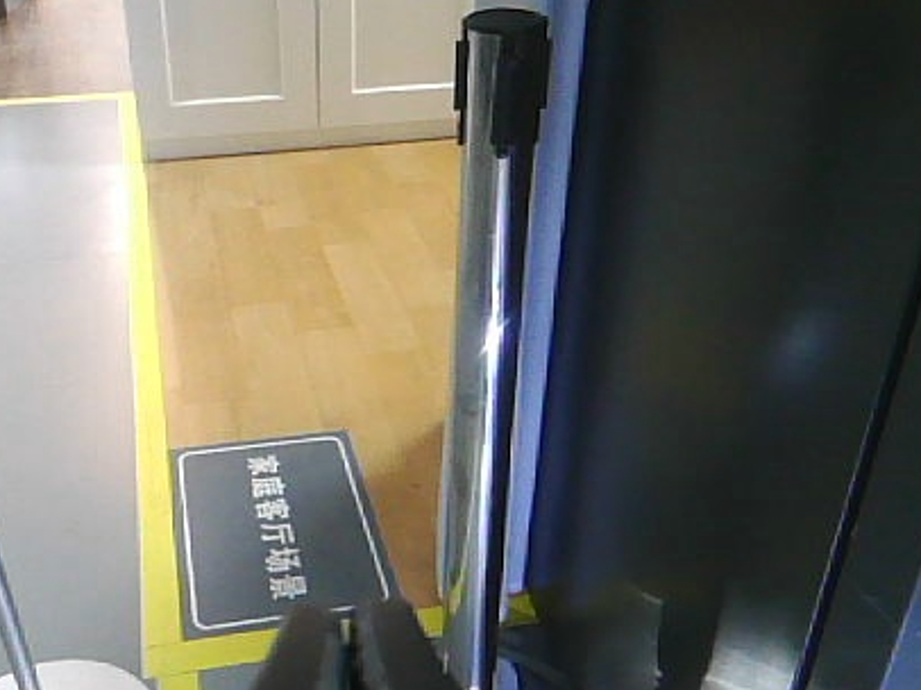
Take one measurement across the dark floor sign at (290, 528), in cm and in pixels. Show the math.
Real size ≈ 29.5 cm
Edge pixels: (179, 544), (373, 517)
Size in pixels = √((373 - 179)² + (544 - 517)²) = 196 px
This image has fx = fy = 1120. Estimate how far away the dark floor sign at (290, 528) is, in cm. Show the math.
Distance = focal length · real size / size in pixels = 1120 · 29.5 / 196 = 168.6 cm
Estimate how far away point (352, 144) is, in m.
3.101
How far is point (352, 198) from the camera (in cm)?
277.7
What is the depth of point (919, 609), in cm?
71.7
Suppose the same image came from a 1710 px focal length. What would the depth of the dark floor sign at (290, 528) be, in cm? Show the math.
Distance = focal length · real size / size in pixels = 1710 · 29.5 / 196 = 257.4 cm
